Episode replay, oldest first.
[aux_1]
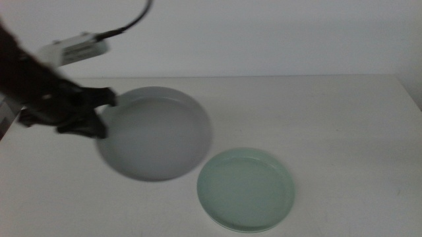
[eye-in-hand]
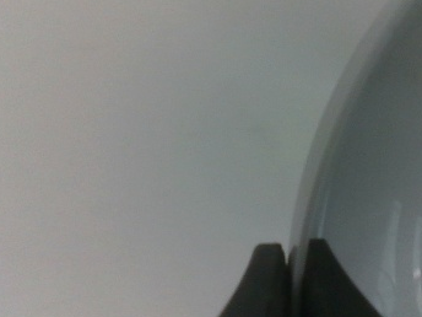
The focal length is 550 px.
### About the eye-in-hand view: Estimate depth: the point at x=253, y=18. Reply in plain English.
Depth: 26.9 cm.

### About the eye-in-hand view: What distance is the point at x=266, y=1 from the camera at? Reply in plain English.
Roughly 27.0 cm.

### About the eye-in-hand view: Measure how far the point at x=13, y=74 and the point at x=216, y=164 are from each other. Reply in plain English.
I'd say 9.6 cm.

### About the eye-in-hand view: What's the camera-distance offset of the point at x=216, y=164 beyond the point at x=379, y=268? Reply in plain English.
The point at x=216, y=164 is 14.1 cm farther back.

